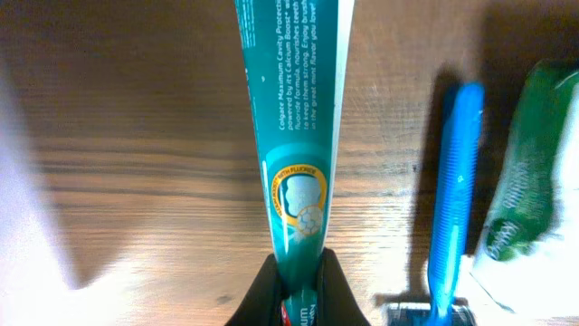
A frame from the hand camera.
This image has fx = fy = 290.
[INFO] proximity winner pixel [365, 127] vs pixel [267, 293]: pixel [267, 293]
[INFO] estimated depth of pixel [338, 249] (cm): 13.9
[INFO] pixel [508, 275] depth (cm): 10.8
[INFO] pixel [502, 46] camera distance (cm): 10.7
